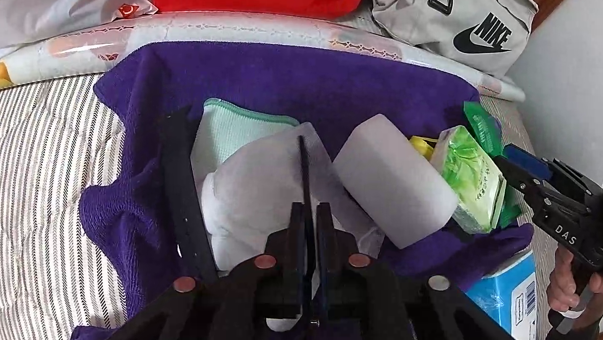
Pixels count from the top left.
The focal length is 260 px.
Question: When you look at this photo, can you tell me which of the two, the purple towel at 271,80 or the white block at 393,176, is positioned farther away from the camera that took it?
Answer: The purple towel.

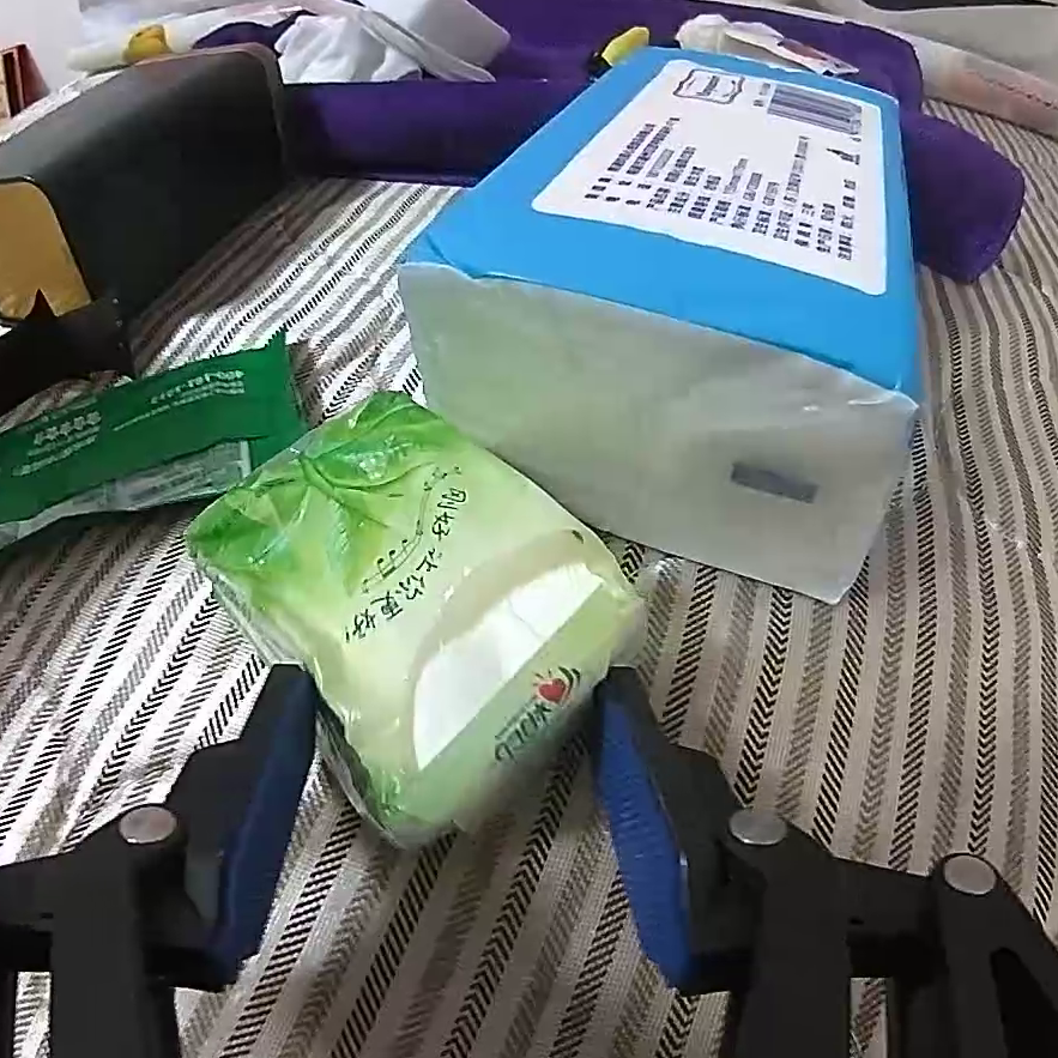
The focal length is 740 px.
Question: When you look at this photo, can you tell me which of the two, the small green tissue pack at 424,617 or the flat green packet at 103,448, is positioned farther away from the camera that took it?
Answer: The flat green packet.

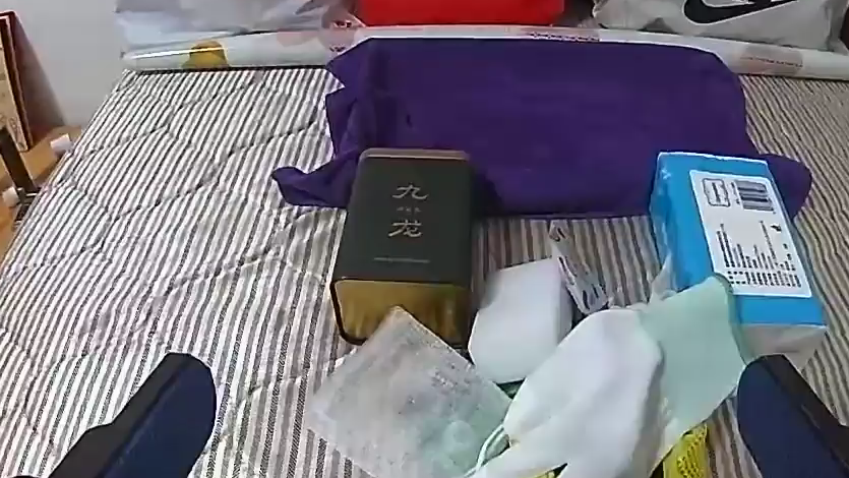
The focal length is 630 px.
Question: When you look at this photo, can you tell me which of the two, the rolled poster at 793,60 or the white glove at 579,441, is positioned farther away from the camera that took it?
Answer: The rolled poster.

